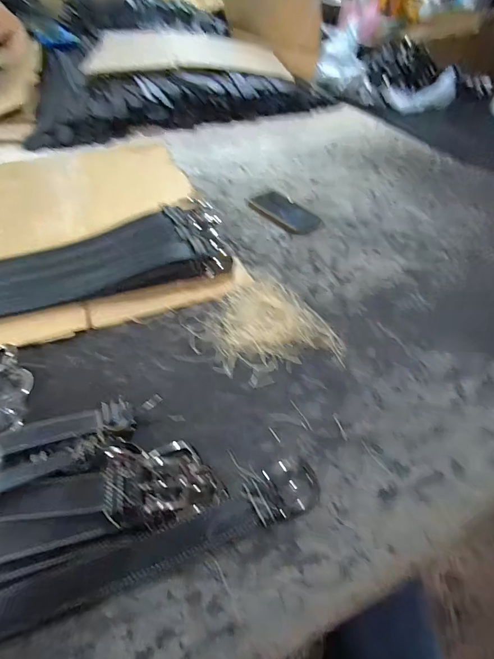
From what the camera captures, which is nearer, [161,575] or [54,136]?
[161,575]

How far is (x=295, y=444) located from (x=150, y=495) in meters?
0.167

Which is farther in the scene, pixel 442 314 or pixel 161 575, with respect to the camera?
pixel 442 314

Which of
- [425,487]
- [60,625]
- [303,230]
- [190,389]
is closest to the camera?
[60,625]

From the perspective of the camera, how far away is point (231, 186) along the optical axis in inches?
33.38

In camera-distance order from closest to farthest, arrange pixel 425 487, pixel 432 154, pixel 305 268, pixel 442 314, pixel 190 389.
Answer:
pixel 425 487, pixel 190 389, pixel 442 314, pixel 305 268, pixel 432 154

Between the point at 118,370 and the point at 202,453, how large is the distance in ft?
0.537

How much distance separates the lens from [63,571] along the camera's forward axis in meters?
0.318

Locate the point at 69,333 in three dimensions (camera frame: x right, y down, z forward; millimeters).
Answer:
(-256, 6, 512)

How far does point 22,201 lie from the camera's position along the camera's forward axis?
81.8 centimetres

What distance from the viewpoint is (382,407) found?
0.443m

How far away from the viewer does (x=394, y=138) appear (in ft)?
3.377

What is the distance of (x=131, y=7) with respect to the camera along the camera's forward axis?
5.862ft

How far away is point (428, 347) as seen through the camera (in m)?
0.515

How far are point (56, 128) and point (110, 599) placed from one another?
1.147 meters

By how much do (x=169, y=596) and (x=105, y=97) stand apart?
1.355m

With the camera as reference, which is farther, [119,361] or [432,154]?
[432,154]

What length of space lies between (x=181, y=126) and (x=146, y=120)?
0.103 m

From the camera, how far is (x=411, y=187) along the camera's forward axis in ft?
2.799

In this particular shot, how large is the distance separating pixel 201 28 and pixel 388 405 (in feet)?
7.184

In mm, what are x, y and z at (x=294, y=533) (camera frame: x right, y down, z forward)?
(47, 200, 349)

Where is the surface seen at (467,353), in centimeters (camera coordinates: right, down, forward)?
(31.3, 3.4, 50.5)

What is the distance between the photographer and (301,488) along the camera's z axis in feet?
1.237
